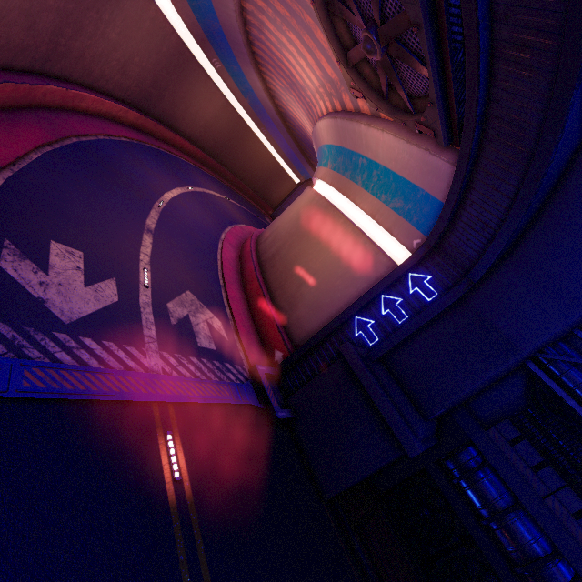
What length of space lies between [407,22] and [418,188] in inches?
240

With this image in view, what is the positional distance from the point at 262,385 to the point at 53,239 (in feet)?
29.1

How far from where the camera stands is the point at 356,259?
1455cm

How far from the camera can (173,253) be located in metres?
14.8

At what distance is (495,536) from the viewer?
11.5 meters

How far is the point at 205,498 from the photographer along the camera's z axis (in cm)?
720

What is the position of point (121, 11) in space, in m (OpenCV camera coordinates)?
(-8.88, -14.65, 15.24)

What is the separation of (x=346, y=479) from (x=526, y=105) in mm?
12083

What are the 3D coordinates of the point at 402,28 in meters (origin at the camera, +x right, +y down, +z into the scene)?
(2.78, -6.55, 7.27)

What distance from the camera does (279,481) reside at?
9570mm

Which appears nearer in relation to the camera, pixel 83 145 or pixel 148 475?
pixel 148 475

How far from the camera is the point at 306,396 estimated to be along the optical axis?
12.3 meters

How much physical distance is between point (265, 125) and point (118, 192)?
101ft

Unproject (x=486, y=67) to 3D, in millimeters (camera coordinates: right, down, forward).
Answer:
(4451, -5071, 6609)

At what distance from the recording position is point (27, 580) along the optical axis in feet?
14.0

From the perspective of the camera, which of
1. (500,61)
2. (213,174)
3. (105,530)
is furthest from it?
(213,174)

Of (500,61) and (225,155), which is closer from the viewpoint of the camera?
(500,61)

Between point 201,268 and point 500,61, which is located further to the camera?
point 201,268

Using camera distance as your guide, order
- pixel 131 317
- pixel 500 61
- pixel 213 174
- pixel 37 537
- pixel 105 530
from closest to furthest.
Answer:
1. pixel 37 537
2. pixel 105 530
3. pixel 500 61
4. pixel 131 317
5. pixel 213 174

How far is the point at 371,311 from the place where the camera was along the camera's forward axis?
12367 mm

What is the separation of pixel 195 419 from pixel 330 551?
6.02m

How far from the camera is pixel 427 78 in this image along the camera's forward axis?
8641 mm

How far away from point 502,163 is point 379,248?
20.6 ft
